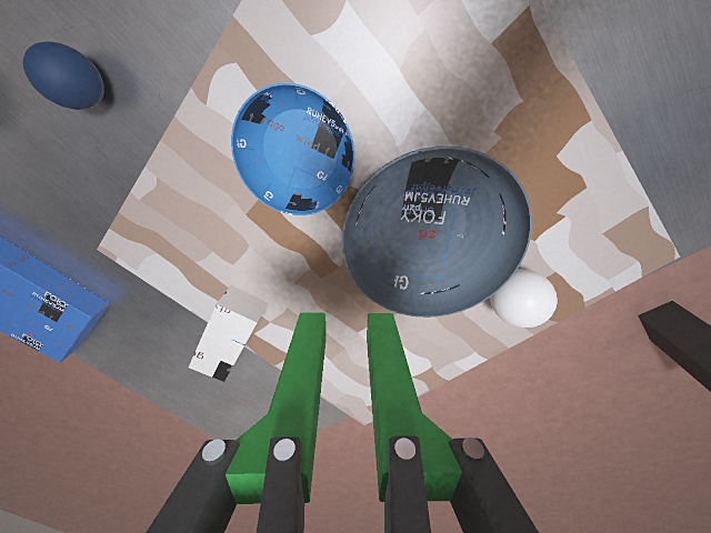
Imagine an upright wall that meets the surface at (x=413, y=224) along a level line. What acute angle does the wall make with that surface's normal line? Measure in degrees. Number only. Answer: 0
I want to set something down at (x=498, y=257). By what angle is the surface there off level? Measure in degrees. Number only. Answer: 55
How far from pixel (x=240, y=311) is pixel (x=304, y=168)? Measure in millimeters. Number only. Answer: 165
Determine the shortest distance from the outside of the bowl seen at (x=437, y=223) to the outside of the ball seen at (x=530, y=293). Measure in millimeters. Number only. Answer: 14
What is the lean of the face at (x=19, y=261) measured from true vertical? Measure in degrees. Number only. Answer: 0
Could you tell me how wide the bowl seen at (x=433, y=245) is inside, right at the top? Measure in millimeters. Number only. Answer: 150
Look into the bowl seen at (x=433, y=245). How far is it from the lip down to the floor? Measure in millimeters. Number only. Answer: 44
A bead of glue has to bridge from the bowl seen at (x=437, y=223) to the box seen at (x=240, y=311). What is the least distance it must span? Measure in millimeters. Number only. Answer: 122
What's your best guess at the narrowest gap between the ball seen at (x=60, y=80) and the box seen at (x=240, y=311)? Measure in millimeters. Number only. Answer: 190
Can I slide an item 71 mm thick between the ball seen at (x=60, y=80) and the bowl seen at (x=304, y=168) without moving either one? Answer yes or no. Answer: yes
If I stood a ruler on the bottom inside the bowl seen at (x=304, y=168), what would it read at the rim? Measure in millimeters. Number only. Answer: 26
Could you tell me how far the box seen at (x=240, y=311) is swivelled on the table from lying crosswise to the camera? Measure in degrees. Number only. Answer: 59
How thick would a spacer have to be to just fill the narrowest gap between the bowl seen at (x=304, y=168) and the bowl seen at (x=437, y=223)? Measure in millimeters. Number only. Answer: 10
